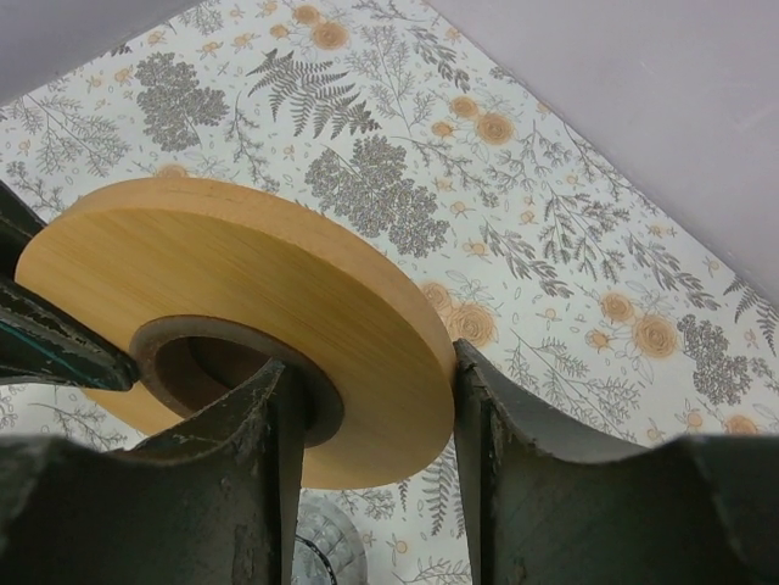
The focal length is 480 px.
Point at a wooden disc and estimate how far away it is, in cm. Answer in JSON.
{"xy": [144, 250], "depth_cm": 9.9}
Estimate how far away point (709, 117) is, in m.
0.40
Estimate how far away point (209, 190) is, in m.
0.10
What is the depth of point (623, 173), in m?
0.50
